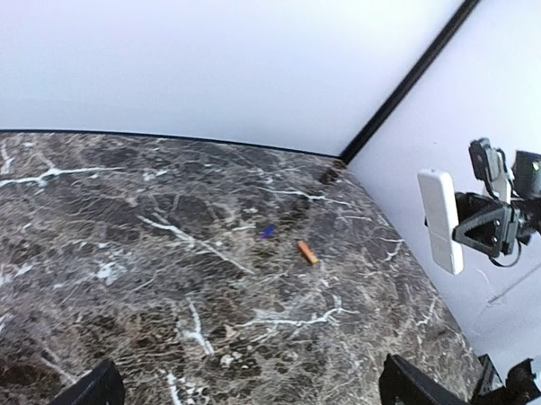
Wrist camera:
> Looking at this frame, how far are the fingertips from the orange battery (metres)?
0.406 metres
